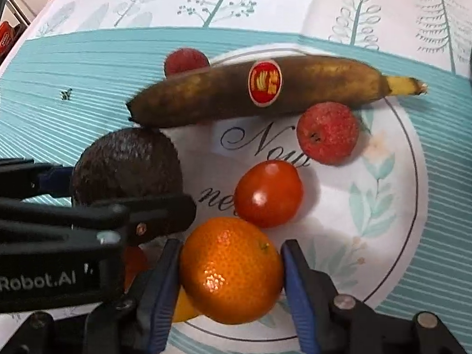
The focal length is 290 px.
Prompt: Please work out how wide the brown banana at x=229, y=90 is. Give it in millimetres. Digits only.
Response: 32

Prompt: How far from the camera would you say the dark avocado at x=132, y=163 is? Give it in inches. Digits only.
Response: 5.1

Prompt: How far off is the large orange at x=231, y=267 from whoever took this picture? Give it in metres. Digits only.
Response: 0.097

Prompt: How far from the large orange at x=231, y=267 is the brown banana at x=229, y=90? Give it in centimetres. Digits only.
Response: 9.2

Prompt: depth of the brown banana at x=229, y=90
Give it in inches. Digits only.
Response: 5.8

